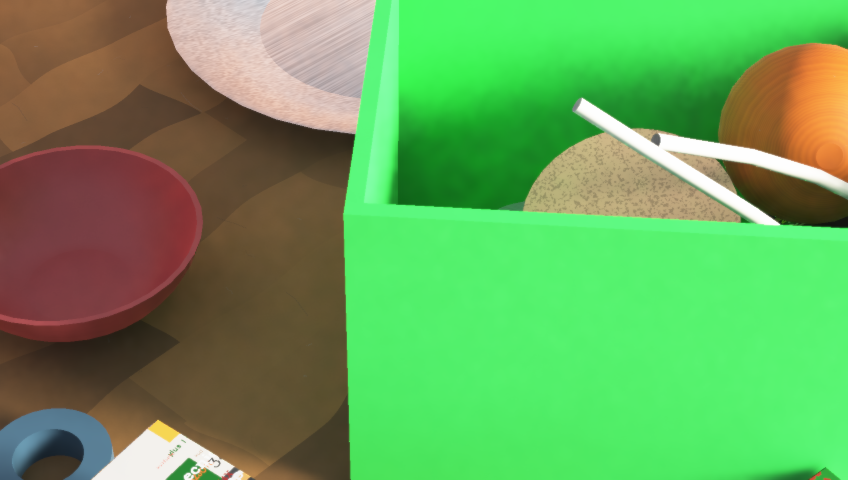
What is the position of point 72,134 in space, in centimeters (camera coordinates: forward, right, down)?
(89.1, -20.5, -6.1)

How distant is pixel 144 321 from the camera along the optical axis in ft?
2.563

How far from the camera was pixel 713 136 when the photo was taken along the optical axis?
796mm

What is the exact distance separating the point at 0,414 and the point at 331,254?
19.1 centimetres

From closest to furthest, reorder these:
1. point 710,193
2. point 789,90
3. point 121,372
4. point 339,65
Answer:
point 710,193
point 789,90
point 121,372
point 339,65

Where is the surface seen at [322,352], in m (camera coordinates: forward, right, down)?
(0.767, -0.051, 0.056)

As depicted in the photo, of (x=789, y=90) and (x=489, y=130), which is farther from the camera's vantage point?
(x=489, y=130)

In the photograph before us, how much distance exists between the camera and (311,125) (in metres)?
0.864

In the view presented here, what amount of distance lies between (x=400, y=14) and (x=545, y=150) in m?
0.112

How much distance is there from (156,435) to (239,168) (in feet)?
0.892

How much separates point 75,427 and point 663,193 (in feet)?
0.948

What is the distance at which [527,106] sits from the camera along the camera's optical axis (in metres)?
0.791

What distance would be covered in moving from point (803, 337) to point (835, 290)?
0.093 ft

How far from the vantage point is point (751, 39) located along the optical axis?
0.754 m

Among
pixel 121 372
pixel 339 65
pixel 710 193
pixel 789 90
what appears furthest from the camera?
pixel 339 65

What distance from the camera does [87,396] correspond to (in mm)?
744

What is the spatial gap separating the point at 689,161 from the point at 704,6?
0.308 ft

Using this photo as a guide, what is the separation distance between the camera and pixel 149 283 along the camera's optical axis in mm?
794

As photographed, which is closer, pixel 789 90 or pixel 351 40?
pixel 789 90

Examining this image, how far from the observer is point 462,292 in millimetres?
614

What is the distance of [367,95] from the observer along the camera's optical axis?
0.644 m

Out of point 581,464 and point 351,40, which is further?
point 351,40

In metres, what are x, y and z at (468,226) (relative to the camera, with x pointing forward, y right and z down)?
(0.589, 0.017, -0.005)
